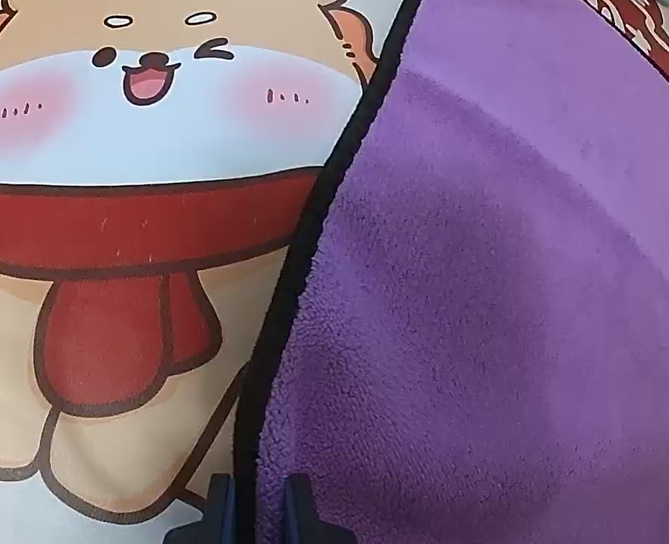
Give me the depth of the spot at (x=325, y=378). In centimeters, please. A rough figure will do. Approximately 14 cm.
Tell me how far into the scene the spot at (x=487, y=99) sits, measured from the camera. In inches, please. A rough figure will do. 7 in.
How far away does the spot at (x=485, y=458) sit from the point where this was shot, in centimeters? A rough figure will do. About 15 cm from the camera.
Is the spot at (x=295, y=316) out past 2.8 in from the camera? Yes.
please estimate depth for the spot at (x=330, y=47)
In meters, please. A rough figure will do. I'd say 0.18 m.
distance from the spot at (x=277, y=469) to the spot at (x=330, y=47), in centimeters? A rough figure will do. Somewhere around 16 cm.
